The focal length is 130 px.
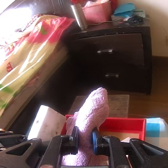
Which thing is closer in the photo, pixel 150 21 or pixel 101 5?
pixel 101 5

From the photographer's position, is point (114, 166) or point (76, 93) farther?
point (76, 93)

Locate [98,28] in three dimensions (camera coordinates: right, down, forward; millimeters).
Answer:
(83, -331, 713)

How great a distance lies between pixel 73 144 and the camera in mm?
88

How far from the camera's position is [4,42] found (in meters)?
1.064

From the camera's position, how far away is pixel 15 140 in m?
0.172

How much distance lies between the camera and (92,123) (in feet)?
0.395

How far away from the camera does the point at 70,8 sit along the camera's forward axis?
2.934 feet

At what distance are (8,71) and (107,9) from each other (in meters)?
0.764

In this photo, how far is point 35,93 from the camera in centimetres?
65.2

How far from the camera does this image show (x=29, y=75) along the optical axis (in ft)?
1.975

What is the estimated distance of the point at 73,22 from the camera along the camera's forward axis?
0.833 metres

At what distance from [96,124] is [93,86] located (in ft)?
2.891

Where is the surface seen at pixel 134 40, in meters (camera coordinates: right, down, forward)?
(0.265, -0.236, 0.619)

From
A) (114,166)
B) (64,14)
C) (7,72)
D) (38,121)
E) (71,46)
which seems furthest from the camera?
(64,14)

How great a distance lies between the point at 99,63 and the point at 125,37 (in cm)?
25.6

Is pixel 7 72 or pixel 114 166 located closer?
pixel 114 166

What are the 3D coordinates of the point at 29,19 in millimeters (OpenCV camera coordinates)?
(-514, -624, 1044)

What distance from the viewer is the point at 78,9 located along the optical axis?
728 mm

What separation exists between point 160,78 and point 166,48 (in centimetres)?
26.6

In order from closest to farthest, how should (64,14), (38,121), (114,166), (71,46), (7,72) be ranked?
(114,166) < (38,121) < (7,72) < (71,46) < (64,14)

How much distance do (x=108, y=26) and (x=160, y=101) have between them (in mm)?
576

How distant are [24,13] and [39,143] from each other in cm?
144.2
